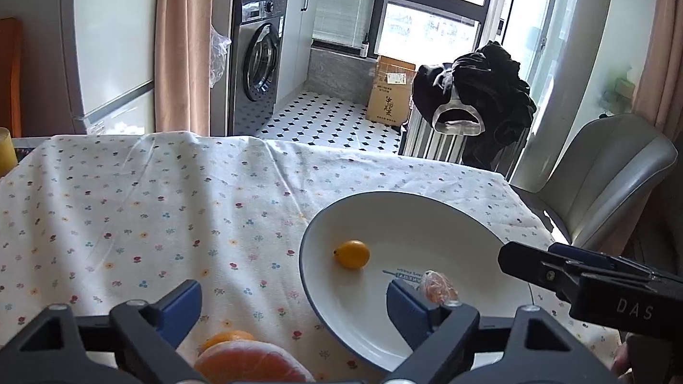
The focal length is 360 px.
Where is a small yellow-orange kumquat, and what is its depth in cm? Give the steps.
Pixel: (352, 253)
Edge pixels: (341, 266), (363, 243)
Size in the image = √((363 − 341)² + (266 − 243)²) = 32 px
Actual size ≈ 2.7 cm
Distance from the camera = focal length × actual size / size in the image = 360 × 2.7 / 32 = 30.4 cm
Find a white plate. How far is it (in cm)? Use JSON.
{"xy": [438, 216], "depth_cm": 33.7}
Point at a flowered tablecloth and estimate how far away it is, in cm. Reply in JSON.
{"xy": [117, 216], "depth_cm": 32.1}
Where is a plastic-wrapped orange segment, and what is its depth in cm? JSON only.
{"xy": [438, 288], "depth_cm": 26.1}
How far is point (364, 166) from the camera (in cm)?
46.1
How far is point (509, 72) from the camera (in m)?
0.974
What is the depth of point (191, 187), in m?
0.367
